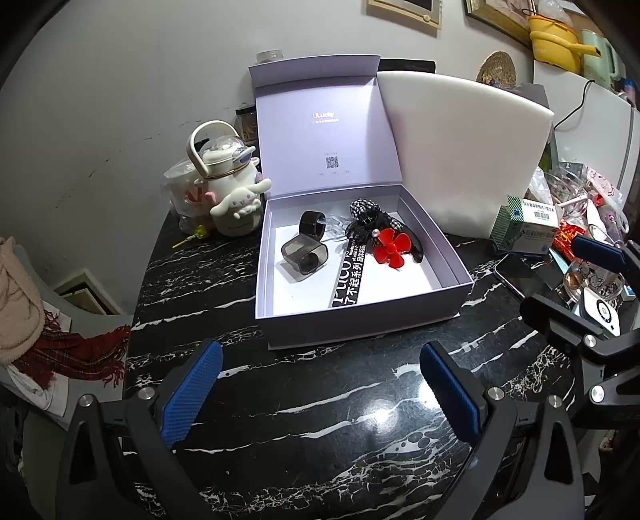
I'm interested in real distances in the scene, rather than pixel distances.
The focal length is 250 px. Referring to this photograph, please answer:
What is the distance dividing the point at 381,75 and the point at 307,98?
0.143 meters

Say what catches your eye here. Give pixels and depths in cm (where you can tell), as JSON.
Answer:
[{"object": "black marble table", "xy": [320, 448], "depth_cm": 17.8}, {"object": "smoky grey cup", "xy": [304, 258], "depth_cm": 30.8}, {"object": "green-and-white medicine box", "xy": [528, 228], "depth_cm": 26.8}, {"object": "red flower clip", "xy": [391, 248], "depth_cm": 31.2}, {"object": "gingham bow", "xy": [362, 212], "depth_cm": 32.5}, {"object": "black ring", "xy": [311, 225]}]

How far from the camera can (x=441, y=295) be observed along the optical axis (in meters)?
0.220

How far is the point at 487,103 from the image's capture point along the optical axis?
0.663 feet

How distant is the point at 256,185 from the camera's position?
341 mm

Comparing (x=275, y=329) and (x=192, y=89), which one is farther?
(x=192, y=89)

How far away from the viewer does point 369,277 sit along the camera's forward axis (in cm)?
31.1

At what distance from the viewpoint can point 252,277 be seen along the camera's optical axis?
336 millimetres

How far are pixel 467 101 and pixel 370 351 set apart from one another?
0.334m

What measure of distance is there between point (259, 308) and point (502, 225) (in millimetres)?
361

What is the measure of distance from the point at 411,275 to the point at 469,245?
13.3 centimetres

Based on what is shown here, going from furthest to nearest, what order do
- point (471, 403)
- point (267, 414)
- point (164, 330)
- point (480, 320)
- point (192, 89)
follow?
point (192, 89) > point (164, 330) > point (480, 320) > point (267, 414) > point (471, 403)

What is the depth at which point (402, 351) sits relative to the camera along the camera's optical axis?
0.238 meters

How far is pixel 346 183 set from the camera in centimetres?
36.8

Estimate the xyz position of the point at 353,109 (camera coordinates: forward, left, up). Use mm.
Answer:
(351, -59, 276)

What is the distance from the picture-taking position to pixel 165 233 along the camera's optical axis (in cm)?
45.3

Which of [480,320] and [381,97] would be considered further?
[381,97]

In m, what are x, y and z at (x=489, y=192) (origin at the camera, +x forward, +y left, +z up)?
(0.292, -0.256, 0.119)
